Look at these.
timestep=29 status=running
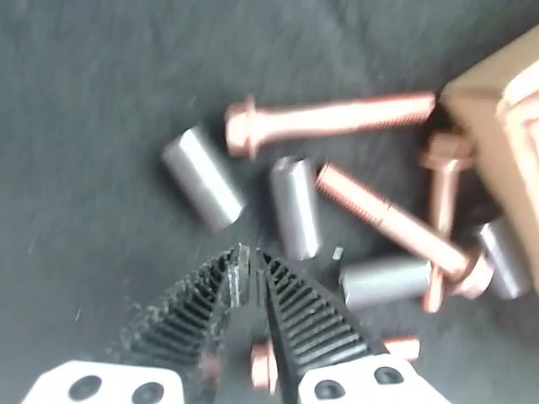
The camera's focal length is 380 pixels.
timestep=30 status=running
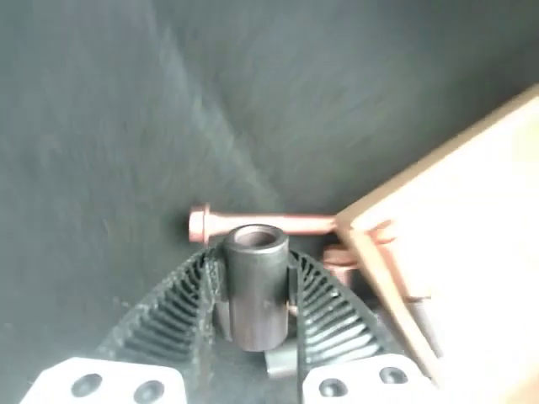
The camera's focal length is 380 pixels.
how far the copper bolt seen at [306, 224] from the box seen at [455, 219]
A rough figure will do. Estimated: 4 inches.
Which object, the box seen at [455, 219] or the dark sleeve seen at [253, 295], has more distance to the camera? The box is further.
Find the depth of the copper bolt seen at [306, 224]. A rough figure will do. Close to 8 inches.
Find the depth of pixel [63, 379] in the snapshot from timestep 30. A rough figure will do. Approximately 3 inches.
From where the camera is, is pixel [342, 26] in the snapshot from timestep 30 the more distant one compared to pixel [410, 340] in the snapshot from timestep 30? yes
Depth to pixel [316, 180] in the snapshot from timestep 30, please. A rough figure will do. 9 inches, roughly.
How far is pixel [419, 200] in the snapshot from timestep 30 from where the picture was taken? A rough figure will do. Estimated at 9 inches.
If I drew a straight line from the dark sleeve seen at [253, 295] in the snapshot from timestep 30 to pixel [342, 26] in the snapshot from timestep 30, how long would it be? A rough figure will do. I'd say 7 inches.
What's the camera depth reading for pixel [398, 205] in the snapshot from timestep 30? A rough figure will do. It's roughly 7 inches from the lens.
